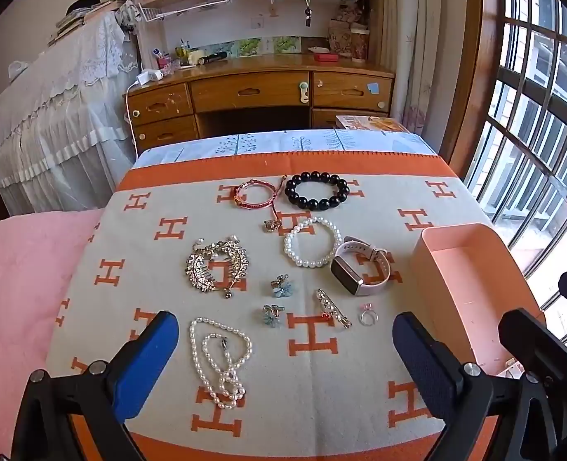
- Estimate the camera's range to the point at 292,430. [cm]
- 16 centimetres, roughly.
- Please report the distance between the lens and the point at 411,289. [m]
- Close to 0.25 metres.
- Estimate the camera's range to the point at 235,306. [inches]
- I'd say 10 inches.
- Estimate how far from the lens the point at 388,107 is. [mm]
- Looks like 926 millimetres.
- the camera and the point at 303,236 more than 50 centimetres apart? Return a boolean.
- False
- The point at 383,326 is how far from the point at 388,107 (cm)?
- Looks like 100 centimetres.
